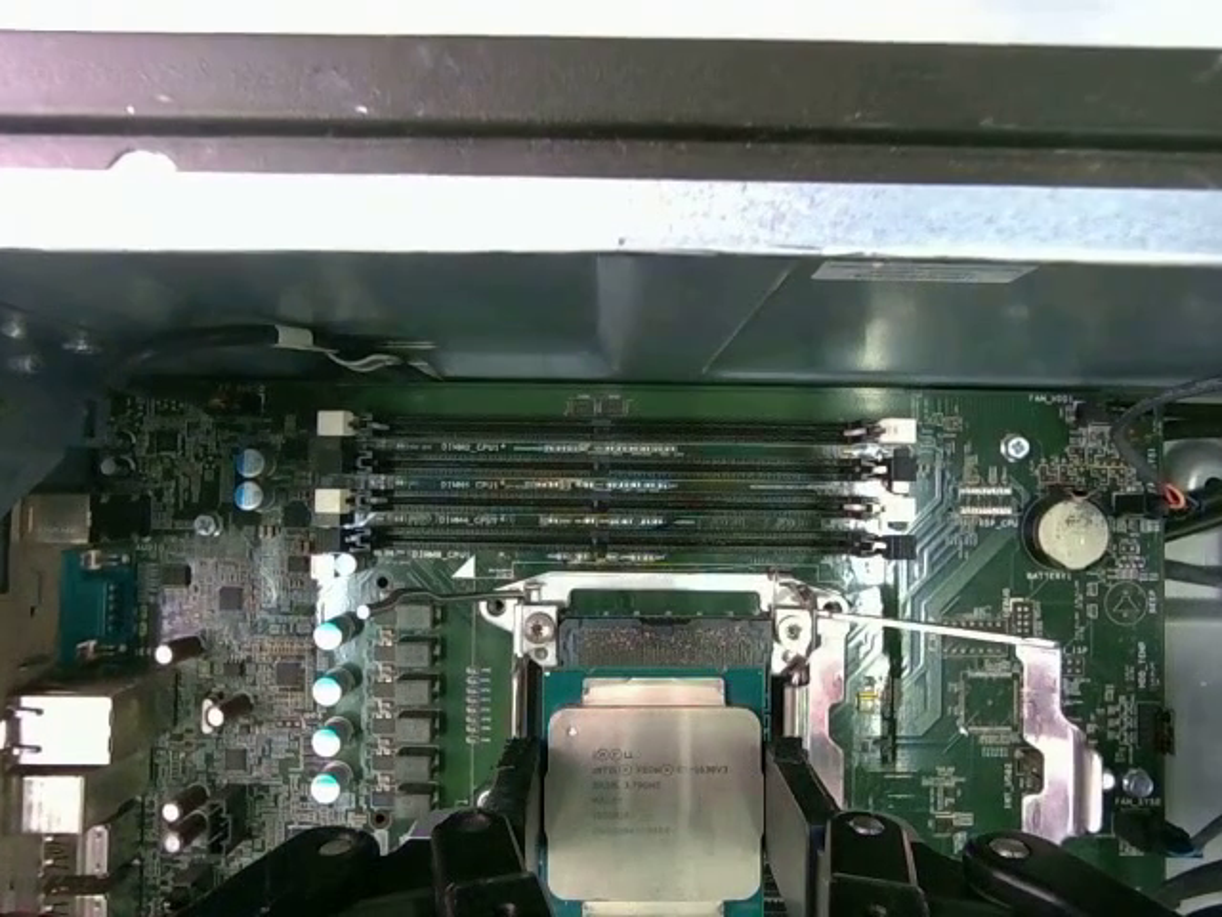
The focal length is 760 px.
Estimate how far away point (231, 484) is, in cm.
21.4
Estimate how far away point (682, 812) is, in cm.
15.0
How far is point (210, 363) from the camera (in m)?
0.192
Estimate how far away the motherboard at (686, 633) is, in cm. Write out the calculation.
True span ≈ 30.7 cm
Edge pixels: (59, 652), (1161, 620)
Span in the image = √((1161 − 59)² + (652 − 620)²) = 1102 px
Distance = focal length × true span / span in the image = 760 × 30.7 / 1102 = 21.2 cm
